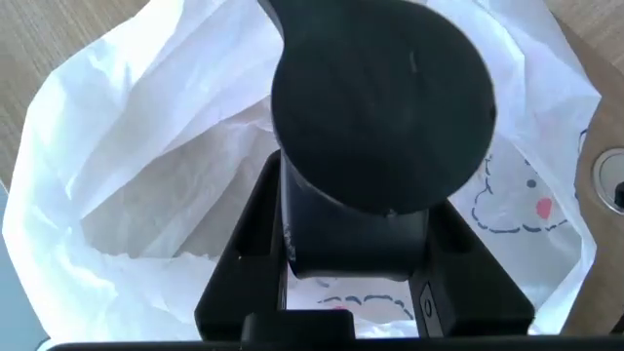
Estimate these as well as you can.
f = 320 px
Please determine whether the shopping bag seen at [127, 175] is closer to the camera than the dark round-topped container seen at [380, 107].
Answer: no
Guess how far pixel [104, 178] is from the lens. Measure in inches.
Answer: ~8.6 in
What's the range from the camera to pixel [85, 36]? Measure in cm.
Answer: ~27.6 cm
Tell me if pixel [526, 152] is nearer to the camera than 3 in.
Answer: no
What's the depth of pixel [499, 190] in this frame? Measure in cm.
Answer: ~18.7 cm
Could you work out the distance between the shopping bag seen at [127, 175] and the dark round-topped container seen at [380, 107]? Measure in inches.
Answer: ~8.7 in
